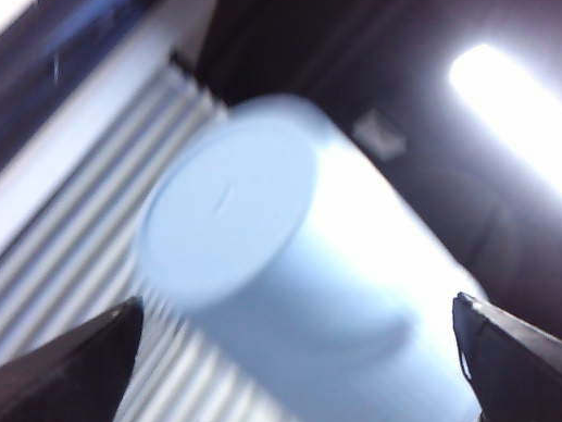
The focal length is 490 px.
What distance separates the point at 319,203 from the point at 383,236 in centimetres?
2.2

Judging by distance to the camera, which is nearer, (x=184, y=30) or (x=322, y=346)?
(x=322, y=346)

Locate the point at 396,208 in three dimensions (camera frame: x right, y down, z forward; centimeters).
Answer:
(3.5, -0.1, 14.9)

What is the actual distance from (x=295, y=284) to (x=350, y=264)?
1.6cm

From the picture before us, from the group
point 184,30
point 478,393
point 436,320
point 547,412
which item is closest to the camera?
point 547,412

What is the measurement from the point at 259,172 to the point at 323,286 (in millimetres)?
39

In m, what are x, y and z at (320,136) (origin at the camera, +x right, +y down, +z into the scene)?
(0.011, -0.021, 0.141)

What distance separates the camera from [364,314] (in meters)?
0.129

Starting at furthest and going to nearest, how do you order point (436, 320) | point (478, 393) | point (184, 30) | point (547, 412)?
1. point (184, 30)
2. point (436, 320)
3. point (478, 393)
4. point (547, 412)

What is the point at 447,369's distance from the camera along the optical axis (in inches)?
5.52

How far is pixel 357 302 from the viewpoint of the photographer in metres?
0.129

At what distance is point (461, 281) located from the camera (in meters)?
0.157

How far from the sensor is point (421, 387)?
13.7 cm

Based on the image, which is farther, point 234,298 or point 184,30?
point 184,30

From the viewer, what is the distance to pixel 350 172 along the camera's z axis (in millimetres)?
139

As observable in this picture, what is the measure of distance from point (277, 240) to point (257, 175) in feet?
0.087

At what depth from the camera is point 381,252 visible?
0.134 meters

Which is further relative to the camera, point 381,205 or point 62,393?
point 381,205

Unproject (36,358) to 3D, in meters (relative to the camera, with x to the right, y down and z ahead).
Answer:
(-0.047, 0.028, 0.097)

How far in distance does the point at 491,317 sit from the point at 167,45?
322.9 centimetres

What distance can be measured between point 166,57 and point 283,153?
3.173 m

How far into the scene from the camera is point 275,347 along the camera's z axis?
5.21 inches

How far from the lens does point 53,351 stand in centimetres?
9.9
